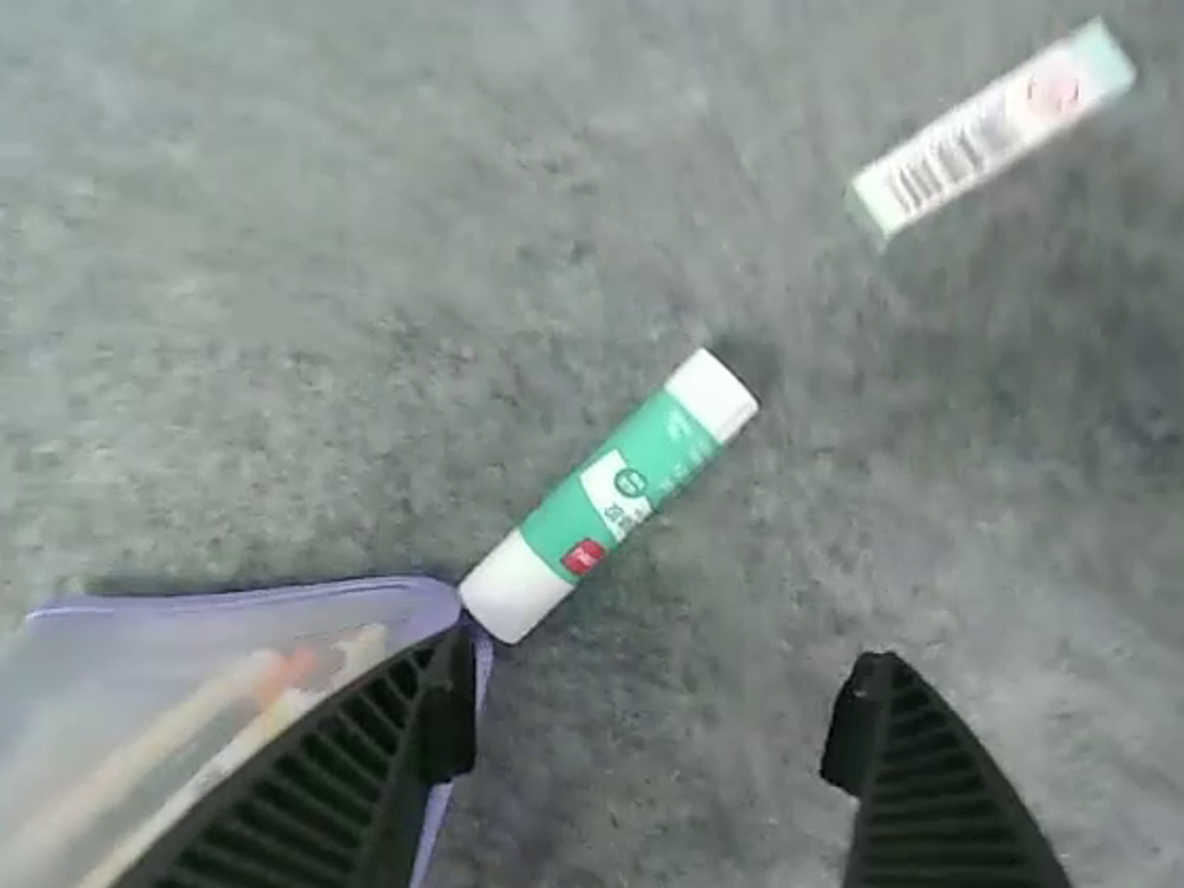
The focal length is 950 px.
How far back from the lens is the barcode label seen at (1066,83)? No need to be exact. 9 inches
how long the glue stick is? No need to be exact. 3 inches
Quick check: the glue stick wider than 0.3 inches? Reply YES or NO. YES
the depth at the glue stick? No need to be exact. 9 inches
